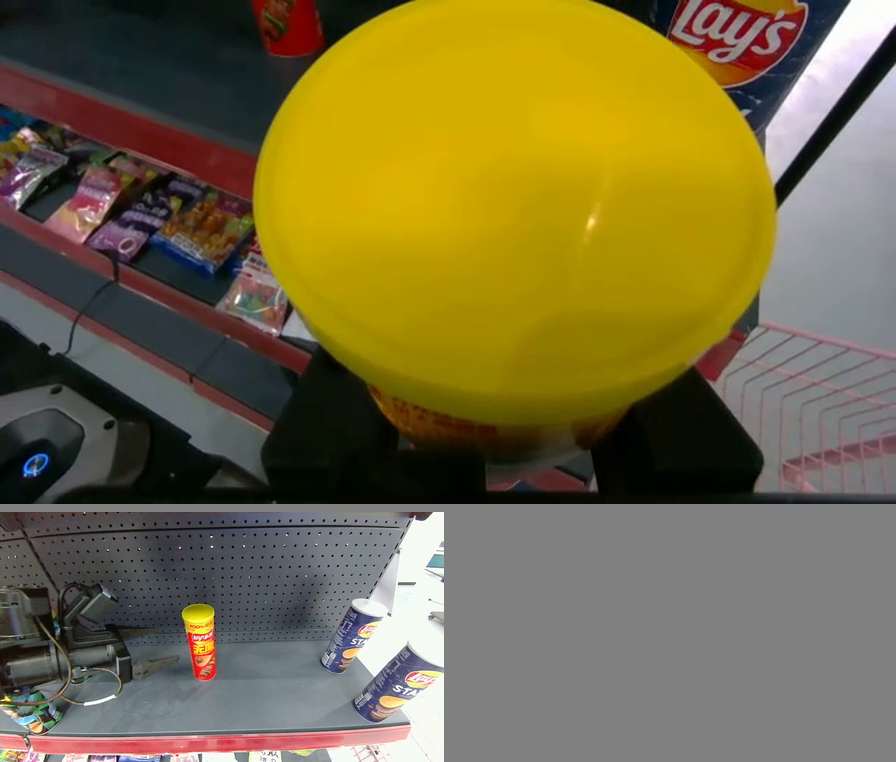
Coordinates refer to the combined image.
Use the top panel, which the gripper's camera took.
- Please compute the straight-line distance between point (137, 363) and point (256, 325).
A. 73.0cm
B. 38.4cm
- A
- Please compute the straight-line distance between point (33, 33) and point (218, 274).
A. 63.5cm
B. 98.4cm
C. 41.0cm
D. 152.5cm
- C
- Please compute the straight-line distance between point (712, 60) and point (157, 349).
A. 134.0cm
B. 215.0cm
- A
